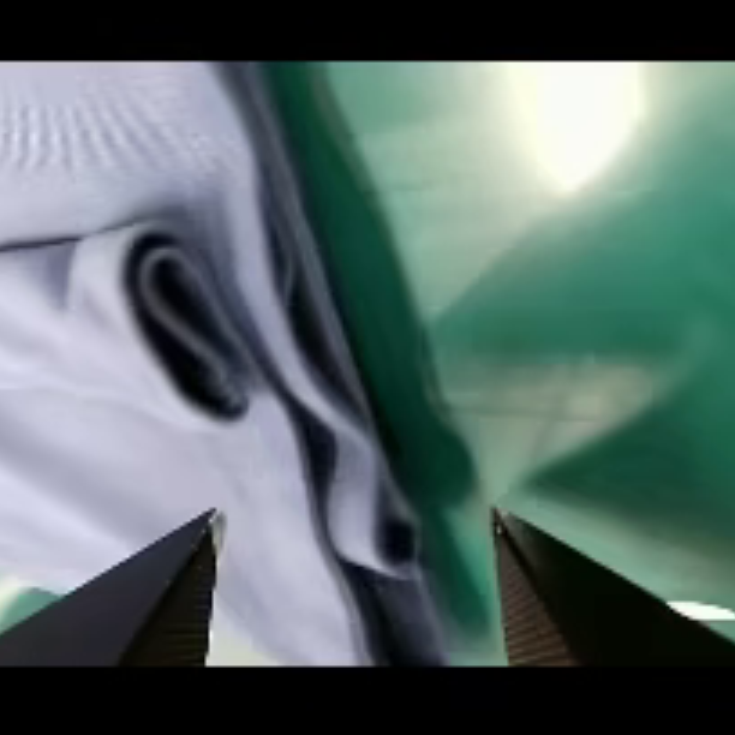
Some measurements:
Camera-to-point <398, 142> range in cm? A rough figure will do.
17 centimeters
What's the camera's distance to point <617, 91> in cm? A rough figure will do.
15 centimeters
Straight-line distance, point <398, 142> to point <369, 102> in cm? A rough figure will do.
1 centimeter
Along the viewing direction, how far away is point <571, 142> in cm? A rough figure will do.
15 centimeters
